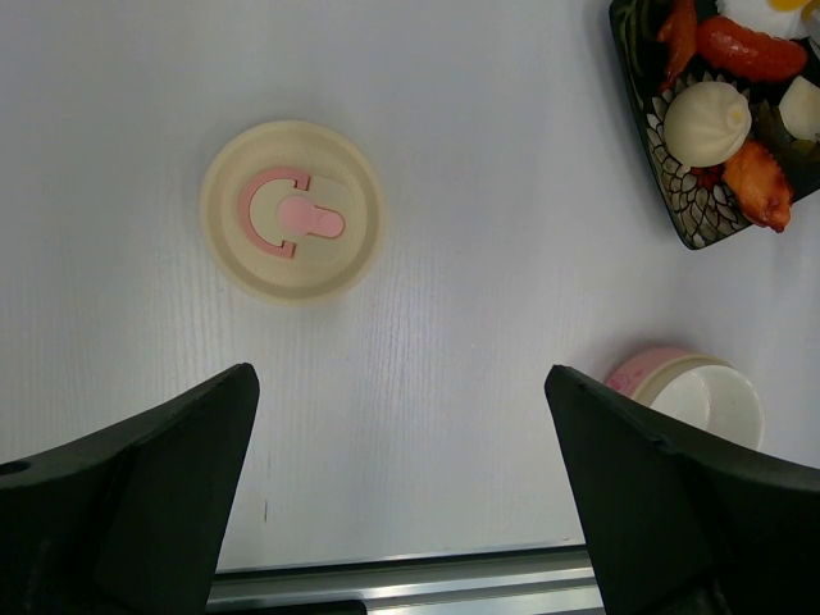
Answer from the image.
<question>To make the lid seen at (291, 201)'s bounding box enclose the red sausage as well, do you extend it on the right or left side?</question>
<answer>right</answer>
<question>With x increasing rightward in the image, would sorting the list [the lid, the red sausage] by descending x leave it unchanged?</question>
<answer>no</answer>
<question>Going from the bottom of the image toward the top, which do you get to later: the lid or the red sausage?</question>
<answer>the red sausage</answer>
